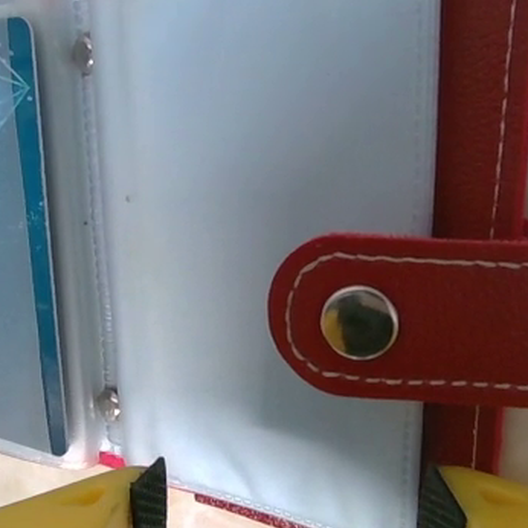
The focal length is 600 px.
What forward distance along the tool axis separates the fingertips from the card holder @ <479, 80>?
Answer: 1.4 cm
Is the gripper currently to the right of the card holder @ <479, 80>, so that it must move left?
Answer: No
